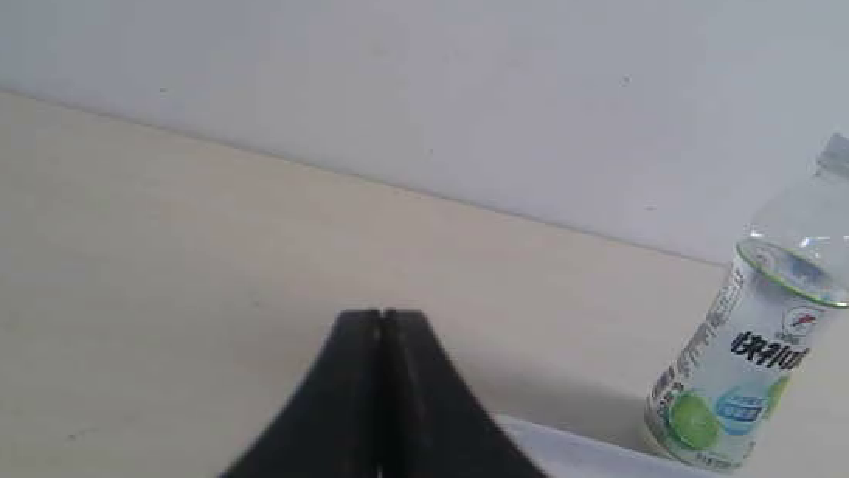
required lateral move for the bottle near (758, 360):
right
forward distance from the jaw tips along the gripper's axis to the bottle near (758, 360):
11.0 in
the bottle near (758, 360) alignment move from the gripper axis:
right by 8.6 in, then down by 7.6 in
